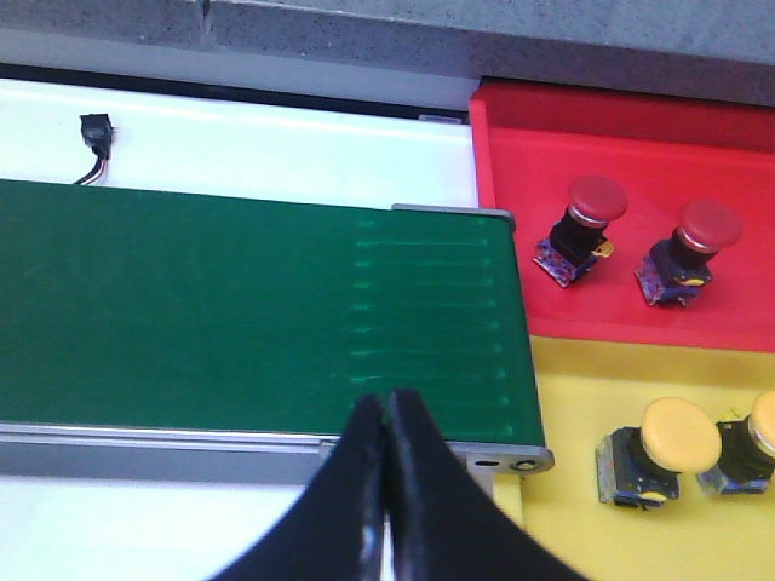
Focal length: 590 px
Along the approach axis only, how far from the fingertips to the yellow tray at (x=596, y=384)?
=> 24.0cm
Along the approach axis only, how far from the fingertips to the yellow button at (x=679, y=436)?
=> 14.5cm
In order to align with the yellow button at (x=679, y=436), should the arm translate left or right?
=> right
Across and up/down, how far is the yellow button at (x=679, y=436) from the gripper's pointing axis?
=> 13.7cm to the right and 10.1cm down
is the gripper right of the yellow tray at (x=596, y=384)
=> no
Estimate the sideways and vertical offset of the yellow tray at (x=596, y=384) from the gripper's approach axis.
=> 13.2cm to the right and 12.9cm down
